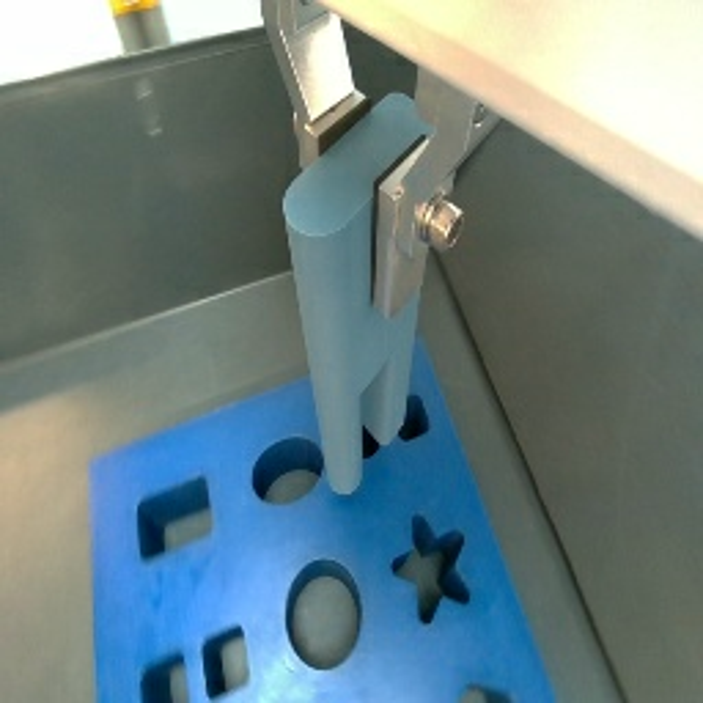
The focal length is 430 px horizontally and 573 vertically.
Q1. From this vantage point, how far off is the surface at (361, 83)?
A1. 32.1 cm.

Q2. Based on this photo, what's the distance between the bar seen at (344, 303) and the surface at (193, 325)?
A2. 26.5 cm.

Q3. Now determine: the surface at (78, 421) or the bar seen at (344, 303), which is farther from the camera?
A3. The surface at (78, 421).

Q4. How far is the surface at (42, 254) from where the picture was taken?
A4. 31.1 cm.

